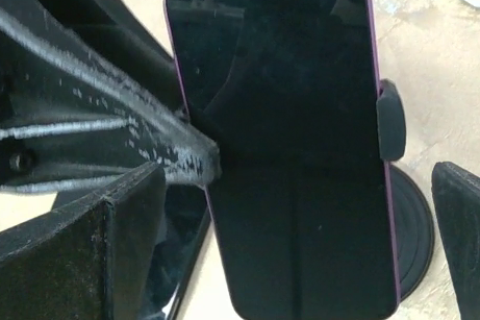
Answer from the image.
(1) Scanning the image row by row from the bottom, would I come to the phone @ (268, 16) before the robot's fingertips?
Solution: no
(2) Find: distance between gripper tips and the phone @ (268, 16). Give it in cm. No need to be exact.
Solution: ~5 cm
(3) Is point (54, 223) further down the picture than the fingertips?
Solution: yes
